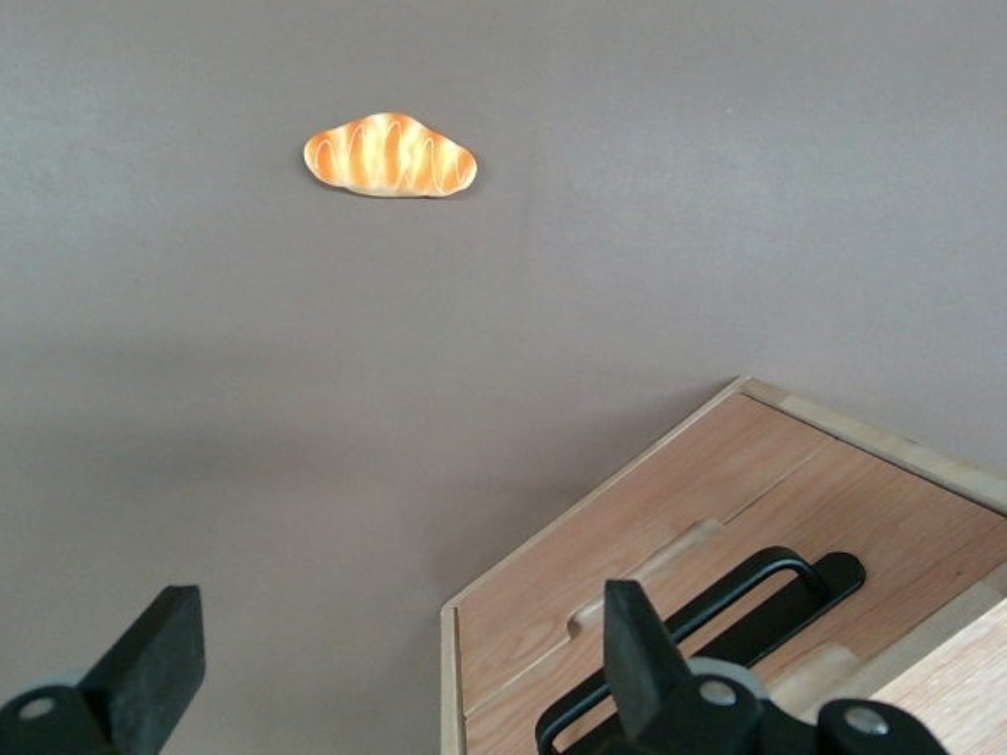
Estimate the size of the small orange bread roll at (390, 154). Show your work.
Real size ≈ 13.1 cm
Endpoints: (305, 154), (470, 154)
Size in the image = 470 − 305 = 165 px
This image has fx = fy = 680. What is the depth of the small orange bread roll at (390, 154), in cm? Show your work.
Depth = focal length × real size / size in the image = 680 × 13.1 / 165 = 54.0 cm
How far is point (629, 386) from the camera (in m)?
0.591
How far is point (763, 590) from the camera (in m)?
0.367
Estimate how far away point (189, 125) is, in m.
0.548
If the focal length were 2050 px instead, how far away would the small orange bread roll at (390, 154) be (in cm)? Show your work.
Depth = focal length × real size / size in the image = 2050 × 13.1 / 165 = 162.8 cm
